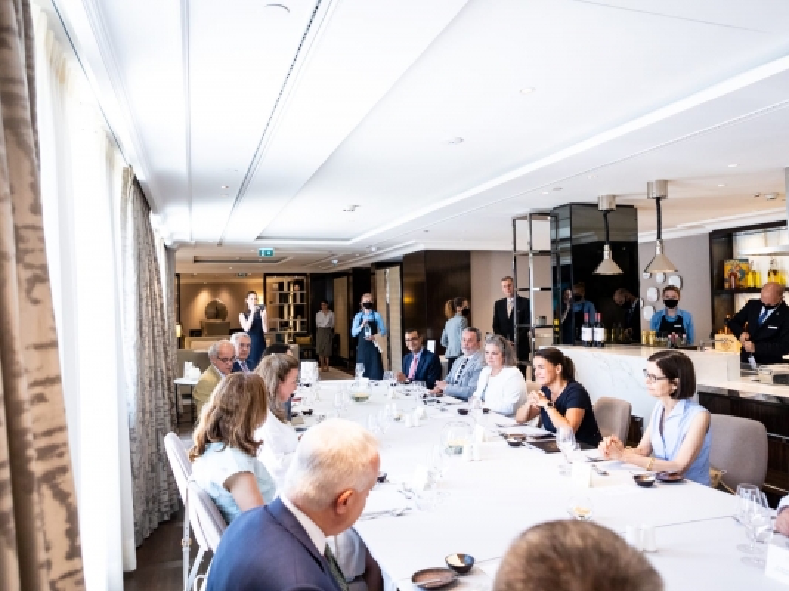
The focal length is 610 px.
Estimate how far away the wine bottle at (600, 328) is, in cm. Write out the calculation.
Edge pixels: (599, 312), (599, 347)
Actual size ≈ 36.4 cm
Size in the image = 347 − 312 = 35 px
Depth = focal length × actual size ÷ size in the image = 610 × 36.4 ÷ 35 = 634.4 cm
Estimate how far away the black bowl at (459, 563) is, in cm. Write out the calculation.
Edge pixels: (445, 562), (475, 562)
Actual size ≈ 8.7 cm
Size in the image = 475 − 445 = 30 px
Depth = focal length × actual size ÷ size in the image = 610 × 8.7 ÷ 30 = 176.9 cm
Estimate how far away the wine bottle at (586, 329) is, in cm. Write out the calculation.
Edge pixels: (587, 312), (586, 346)
Actual size ≈ 36.0 cm
Size in the image = √((587 − 586)² + (346 − 312)²) = 34 px
Depth = focal length × actual size ÷ size in the image = 610 × 36.0 ÷ 34 = 645.9 cm
